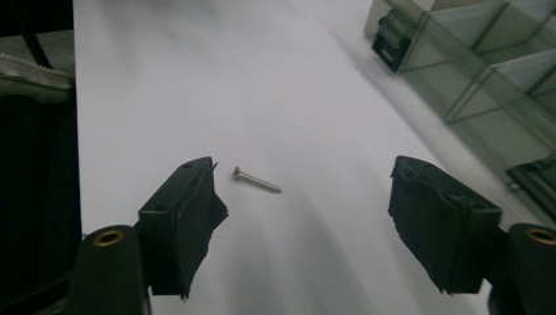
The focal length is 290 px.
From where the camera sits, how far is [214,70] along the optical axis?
18.6 centimetres

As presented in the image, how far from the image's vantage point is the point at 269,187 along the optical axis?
0.139 m

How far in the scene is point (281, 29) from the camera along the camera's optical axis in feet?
0.711

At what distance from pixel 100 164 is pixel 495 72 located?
19.4 centimetres

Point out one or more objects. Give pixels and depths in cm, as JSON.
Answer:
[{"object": "screw", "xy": [255, 179], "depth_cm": 14.0}]

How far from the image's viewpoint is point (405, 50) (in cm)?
17.4

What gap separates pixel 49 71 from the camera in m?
0.252

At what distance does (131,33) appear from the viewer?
0.662 ft

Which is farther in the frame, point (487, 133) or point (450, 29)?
point (450, 29)

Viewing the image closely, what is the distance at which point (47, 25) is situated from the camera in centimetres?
102.3

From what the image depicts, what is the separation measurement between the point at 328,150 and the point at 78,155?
130mm

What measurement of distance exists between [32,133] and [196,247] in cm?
24.0

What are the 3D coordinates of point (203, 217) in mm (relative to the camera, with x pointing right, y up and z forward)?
(-21, -17, 82)

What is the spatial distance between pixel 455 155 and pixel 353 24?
0.132 m

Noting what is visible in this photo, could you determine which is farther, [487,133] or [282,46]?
[282,46]

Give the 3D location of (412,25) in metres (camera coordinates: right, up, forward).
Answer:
(0.079, 0.077, 0.165)

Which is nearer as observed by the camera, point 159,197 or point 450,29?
point 159,197

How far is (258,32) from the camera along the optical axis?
21.3cm
